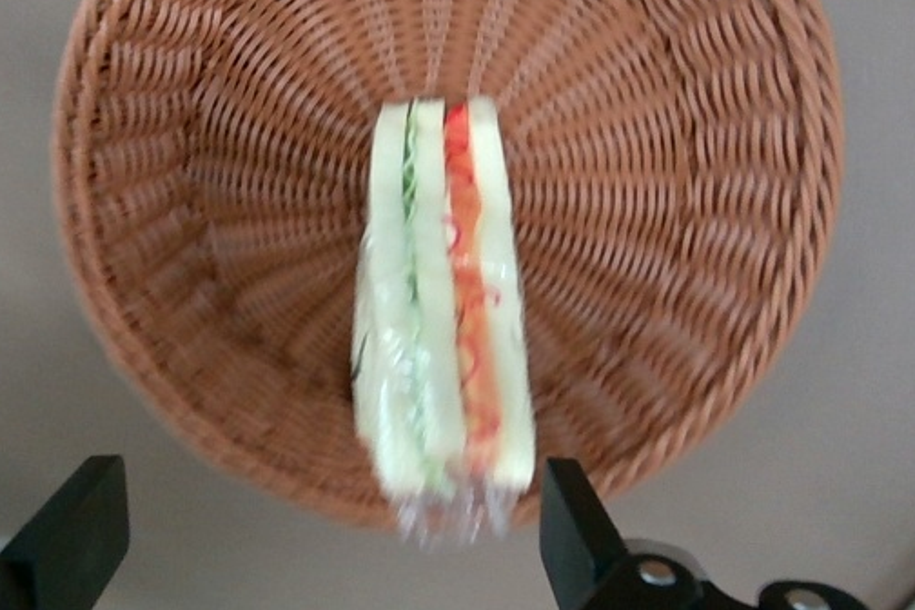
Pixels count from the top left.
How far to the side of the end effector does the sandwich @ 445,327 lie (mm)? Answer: right 30
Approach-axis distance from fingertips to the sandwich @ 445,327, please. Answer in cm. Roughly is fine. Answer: 7
